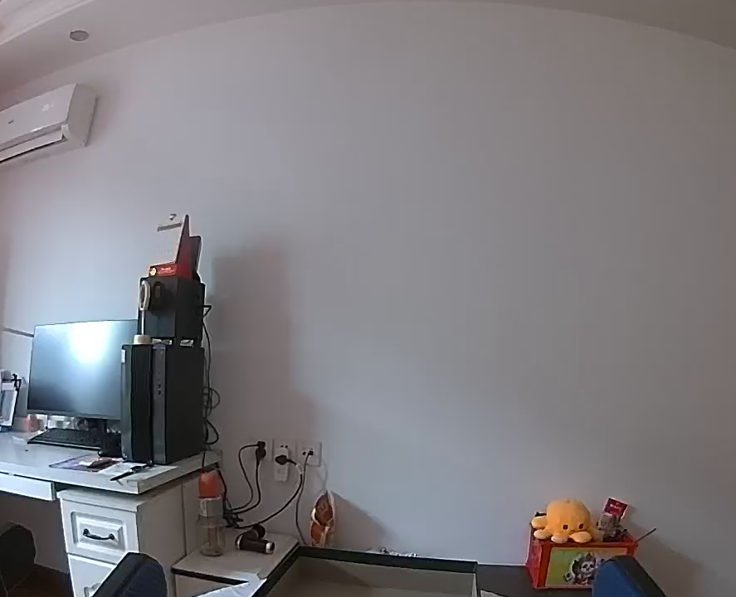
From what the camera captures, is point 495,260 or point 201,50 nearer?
point 495,260

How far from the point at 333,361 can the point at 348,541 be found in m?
0.611

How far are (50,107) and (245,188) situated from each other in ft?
3.676

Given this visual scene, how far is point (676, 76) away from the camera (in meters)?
1.711

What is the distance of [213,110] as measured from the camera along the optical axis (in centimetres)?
195.0

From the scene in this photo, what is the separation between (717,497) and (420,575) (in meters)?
1.430

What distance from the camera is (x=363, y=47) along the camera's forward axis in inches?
74.76

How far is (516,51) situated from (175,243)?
1.451 meters

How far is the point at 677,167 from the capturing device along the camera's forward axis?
165.5 cm

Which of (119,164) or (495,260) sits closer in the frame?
(495,260)

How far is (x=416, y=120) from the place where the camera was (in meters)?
1.810

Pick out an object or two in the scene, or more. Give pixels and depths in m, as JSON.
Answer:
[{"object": "orange plush octopus", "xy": [565, 518], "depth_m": 1.324}, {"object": "white desk", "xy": [51, 477], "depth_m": 1.208}]

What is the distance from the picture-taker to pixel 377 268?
5.670ft

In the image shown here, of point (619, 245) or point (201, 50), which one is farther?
point (201, 50)

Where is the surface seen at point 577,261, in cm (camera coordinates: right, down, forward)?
(70.3, -15.0, 164.4)

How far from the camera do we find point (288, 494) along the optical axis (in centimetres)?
162.5

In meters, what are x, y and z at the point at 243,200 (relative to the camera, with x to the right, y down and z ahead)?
(-0.455, -0.378, 1.850)

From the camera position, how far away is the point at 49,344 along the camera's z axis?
1.707m
